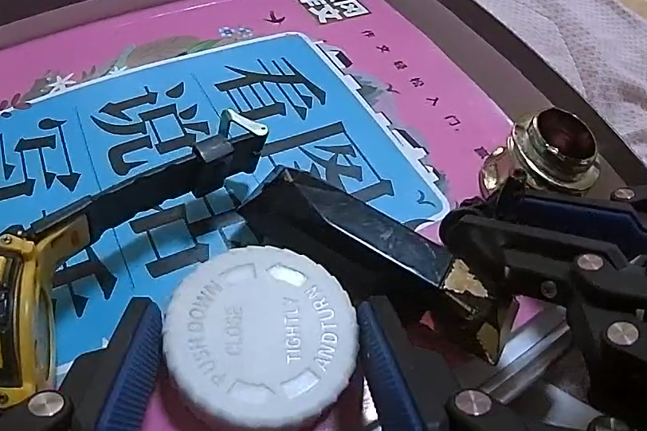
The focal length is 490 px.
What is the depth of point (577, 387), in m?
0.13
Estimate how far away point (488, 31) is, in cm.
20.1
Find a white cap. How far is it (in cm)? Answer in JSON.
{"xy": [260, 342], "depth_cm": 10.3}
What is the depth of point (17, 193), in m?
0.16
